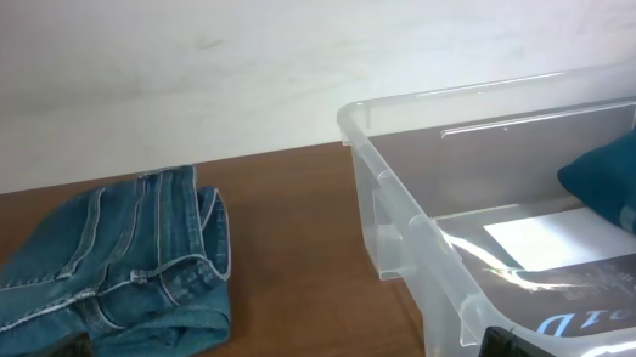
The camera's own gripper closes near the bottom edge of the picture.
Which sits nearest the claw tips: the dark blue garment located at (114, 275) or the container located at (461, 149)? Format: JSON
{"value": "dark blue garment"}
